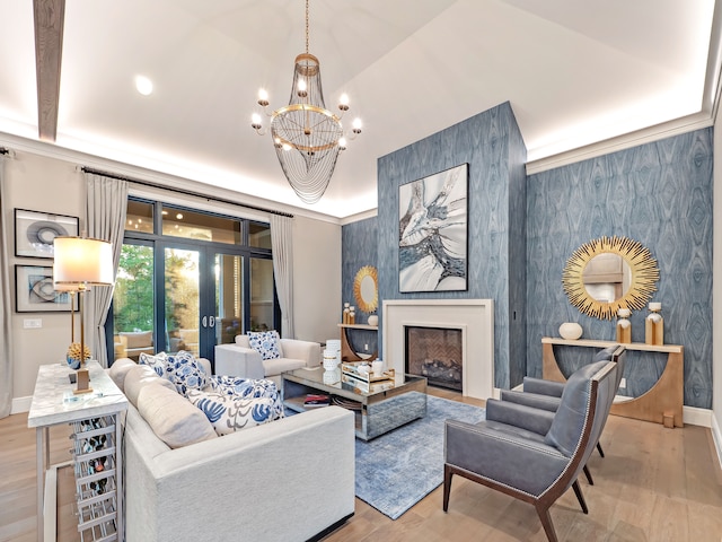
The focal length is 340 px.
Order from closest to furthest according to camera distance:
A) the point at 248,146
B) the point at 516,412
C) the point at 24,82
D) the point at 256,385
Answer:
the point at 256,385, the point at 516,412, the point at 24,82, the point at 248,146

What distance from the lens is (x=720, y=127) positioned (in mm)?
2754

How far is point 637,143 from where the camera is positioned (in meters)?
3.77

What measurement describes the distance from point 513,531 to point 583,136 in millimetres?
4330

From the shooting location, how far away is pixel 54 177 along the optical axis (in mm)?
3986

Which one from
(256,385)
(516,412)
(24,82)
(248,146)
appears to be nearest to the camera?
(256,385)

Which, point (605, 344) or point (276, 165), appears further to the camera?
point (276, 165)

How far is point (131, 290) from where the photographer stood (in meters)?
4.60

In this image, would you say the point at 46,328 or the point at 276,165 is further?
the point at 276,165

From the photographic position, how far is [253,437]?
149 cm

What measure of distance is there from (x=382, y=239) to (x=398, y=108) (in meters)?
1.91

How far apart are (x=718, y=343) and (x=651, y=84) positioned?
8.43 feet

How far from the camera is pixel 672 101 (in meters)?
3.55

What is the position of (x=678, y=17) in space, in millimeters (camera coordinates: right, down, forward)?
(2499, -1993, 2658)

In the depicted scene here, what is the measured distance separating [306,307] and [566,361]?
442 centimetres

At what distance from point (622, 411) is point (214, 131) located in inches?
231

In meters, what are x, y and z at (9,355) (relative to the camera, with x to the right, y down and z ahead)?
(-3.74, 0.89, 3.60)

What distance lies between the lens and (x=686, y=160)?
138 inches

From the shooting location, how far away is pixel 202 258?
5363mm

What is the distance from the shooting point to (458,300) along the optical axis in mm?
4355

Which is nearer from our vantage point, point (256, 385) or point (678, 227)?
point (256, 385)

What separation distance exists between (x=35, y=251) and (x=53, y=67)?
2015 millimetres

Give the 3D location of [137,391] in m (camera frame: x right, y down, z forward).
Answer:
(-1.26, 0.68, 1.90)
